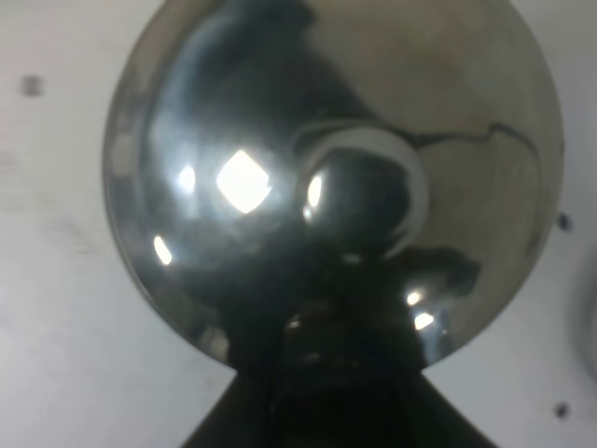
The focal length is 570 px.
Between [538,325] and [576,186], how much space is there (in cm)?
7.8

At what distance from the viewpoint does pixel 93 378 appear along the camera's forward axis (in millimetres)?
282

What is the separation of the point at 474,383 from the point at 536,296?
0.058 m

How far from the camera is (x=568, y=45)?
1.002ft

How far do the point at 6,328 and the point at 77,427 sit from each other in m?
0.060

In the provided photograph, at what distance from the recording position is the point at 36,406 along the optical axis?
28.1 cm

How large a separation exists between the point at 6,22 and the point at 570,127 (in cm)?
28.5

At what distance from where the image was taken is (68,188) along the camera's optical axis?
0.272 metres

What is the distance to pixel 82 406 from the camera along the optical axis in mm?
283

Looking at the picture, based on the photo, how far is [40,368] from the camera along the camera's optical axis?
0.917 feet

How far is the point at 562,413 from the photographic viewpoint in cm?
31.7

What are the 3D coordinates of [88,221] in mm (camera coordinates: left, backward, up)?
(102, -274, 2)

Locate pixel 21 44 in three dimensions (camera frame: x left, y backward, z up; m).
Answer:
(0.128, -0.264, 0.083)

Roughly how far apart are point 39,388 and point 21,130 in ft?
0.409

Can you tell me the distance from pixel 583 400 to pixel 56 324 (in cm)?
28.3

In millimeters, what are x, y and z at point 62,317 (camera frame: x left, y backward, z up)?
(115, -278, -45)

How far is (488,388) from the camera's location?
0.310 meters

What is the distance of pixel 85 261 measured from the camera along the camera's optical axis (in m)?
0.276
